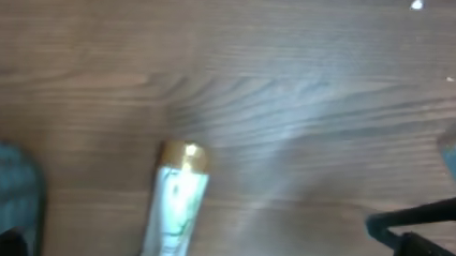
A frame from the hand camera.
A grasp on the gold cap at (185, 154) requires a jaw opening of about 2.4 cm.
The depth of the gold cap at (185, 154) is 31.1 cm.
